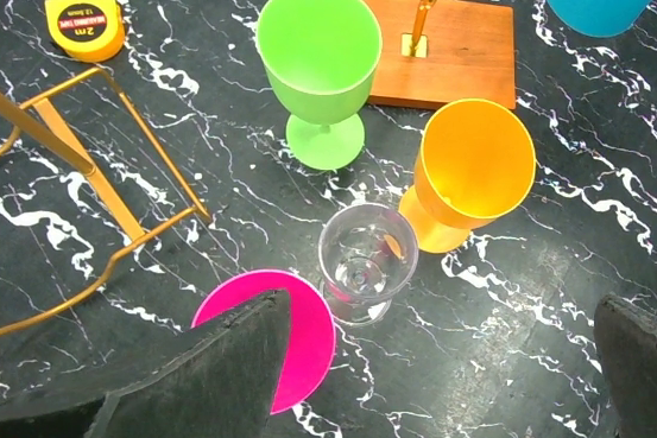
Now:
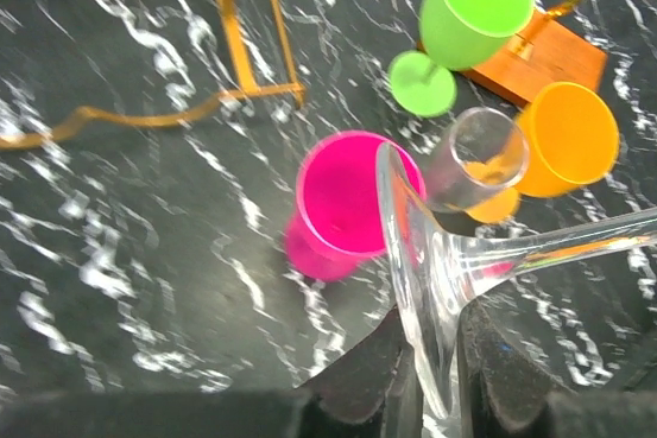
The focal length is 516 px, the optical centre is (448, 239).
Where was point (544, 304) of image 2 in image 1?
[539, 308]
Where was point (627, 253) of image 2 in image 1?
[615, 212]
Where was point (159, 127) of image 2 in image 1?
[79, 303]
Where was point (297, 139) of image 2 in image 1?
[218, 252]
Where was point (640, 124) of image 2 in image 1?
[580, 65]
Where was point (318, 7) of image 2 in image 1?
[186, 101]
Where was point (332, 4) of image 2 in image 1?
[198, 91]
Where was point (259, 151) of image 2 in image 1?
[185, 282]
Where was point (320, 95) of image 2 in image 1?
[225, 196]
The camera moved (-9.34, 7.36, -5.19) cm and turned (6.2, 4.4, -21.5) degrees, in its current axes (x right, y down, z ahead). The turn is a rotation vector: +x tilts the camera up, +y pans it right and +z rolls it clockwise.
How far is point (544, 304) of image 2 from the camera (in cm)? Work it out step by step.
Same point in image 1: (539, 308)
Lens distortion: small
Corrected for the turn = (539, 308) rotated by (-6.2, -4.4, 21.5) degrees = (459, 386)
Shift in x = 459 - 544 = -85 px
Pixels from centre = 459 - 448 = 11 px
Depth = (focal length * move right - pixels from centre * move ahead) / shift = (516 * (-9.34) - 11 * (-5.19)) / (-85) = (-4819.44 - (-57.09)) / (-85) = -4762.35 / (-85) = 56.0 cm
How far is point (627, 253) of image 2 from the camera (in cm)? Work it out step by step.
Same point in image 1: (615, 212)
Lens distortion: small
Corrected for the turn = (615, 212) rotated by (-6.2, -4.4, 21.5) degrees = (562, 322)
Shift in y = 322 - 253 = 69 px
Pixels from centre = 322 - 239 = 83 px
Depth = (focal length * move down - pixels from centre * move ahead) / shift = (516 * 7.36 - 83 * (-5.19)) / 69 = (3797.76 - (-430.77)) / 69 = 4228.53 / 69 = 61.3 cm
